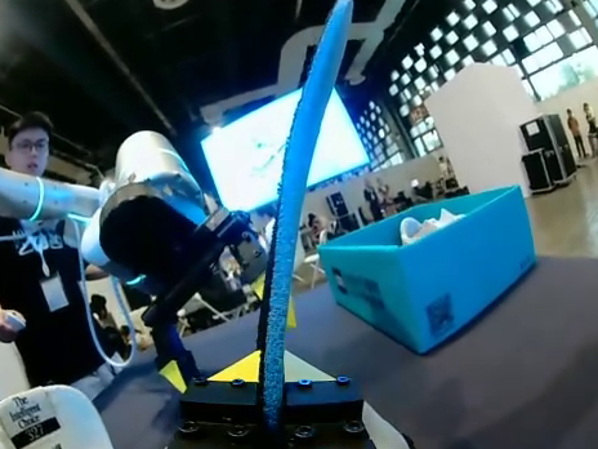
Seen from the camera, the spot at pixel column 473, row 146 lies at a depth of 4.65m.
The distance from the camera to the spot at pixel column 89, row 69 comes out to 2.98m.
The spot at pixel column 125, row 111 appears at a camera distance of 4.43m.
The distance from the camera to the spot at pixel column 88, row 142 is 4.46m.
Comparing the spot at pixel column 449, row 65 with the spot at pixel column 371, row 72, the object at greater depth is the spot at pixel column 371, row 72.
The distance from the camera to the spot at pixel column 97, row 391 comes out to 0.52m.
